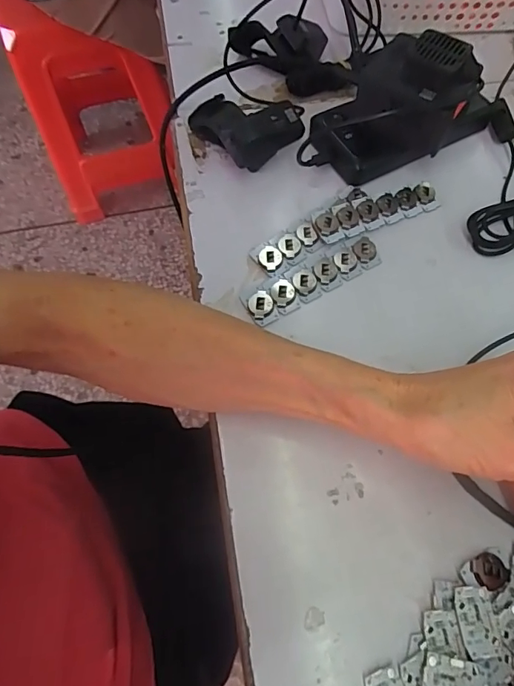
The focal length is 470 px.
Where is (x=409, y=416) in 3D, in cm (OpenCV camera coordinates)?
(7.3, 3.5, 22.1)

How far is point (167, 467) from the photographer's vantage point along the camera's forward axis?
1.681ft

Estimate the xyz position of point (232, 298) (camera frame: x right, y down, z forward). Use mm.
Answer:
(-16, -32, 332)

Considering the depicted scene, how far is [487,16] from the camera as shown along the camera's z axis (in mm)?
448

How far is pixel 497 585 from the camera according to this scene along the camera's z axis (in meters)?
0.24

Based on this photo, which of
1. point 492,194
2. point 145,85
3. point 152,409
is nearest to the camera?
point 492,194

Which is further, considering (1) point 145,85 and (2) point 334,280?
(1) point 145,85

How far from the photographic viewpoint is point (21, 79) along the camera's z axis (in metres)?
1.11

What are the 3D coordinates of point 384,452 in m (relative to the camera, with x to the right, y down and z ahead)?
(0.078, 0.065, 0.283)

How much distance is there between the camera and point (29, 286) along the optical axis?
27.9 centimetres

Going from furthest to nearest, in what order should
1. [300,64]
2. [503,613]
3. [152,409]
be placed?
[152,409] → [300,64] → [503,613]

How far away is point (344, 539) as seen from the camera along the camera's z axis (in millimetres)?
267

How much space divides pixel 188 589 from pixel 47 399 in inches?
9.13

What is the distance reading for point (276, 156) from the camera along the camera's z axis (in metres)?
0.38

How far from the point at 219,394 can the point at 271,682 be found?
0.14m

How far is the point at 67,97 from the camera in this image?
4.700 feet

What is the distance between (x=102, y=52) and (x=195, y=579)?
102.3cm

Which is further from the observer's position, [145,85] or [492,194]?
[145,85]

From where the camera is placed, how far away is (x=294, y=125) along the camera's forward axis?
368mm

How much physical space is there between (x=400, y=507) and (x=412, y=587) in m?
0.04

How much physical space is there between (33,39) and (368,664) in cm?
123.3

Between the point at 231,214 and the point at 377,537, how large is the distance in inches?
9.91

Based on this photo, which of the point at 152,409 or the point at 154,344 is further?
the point at 152,409
